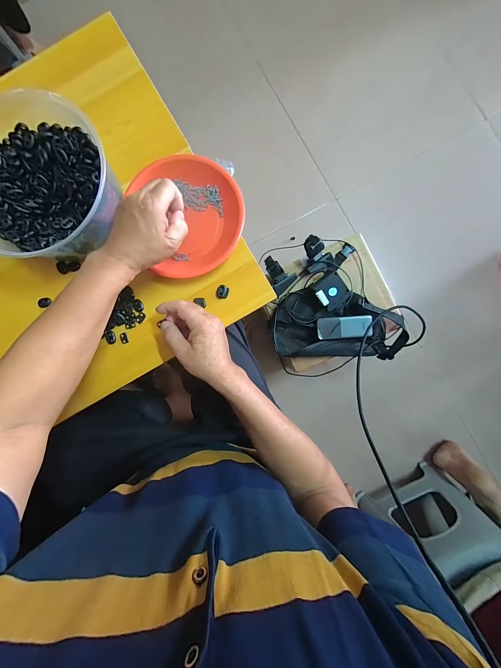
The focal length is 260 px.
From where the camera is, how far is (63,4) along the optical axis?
1113 millimetres

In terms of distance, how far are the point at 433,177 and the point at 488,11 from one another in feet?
2.110

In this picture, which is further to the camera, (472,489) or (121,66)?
(472,489)

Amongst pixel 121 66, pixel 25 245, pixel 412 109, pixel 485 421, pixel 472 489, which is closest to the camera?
pixel 25 245

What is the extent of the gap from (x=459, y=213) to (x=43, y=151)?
1375 mm

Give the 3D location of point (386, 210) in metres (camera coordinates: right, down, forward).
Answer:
(0.726, -0.668, 1.390)

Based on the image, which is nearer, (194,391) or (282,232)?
(194,391)

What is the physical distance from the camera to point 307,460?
14.59 inches

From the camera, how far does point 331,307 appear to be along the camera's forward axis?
66.0 centimetres

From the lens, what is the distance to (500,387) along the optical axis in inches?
40.06

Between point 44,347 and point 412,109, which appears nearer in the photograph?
point 44,347

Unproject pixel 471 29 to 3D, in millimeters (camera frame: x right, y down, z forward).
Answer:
(933, -1288, 1087)

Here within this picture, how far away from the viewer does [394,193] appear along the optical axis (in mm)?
1336

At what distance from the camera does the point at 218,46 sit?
809 mm

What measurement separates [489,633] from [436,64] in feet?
6.352

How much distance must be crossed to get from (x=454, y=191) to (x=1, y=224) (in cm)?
148.5

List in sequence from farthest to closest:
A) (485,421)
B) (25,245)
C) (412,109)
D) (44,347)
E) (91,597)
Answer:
(412,109), (485,421), (25,245), (44,347), (91,597)

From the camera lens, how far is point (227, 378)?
1.187ft

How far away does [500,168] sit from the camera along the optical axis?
36.82 inches

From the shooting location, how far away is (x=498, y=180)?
94.0 centimetres

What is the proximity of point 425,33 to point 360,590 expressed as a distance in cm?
201.8

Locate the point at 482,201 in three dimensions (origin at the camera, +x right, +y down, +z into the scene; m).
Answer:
(0.881, -0.507, 0.989)

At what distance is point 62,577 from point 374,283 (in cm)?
75.0
